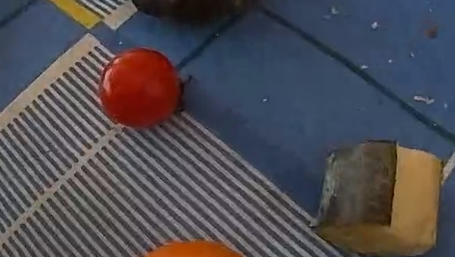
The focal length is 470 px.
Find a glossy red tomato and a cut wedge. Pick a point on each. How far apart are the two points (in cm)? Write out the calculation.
Glossy red tomato: at (141, 87), depth ≈ 14.4 cm
Cut wedge: at (380, 198), depth ≈ 10.6 cm
Offset in the image plane ≈ 6.8 cm
Depth offset = 14.4 - 10.6 = 3.8 cm
Total distance = √(offset in the image plane² + depth offset²) = √(6.8² + 3.8²) = 7.8 cm
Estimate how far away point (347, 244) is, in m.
0.12
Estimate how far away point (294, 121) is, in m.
0.15
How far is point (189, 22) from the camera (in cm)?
16.1
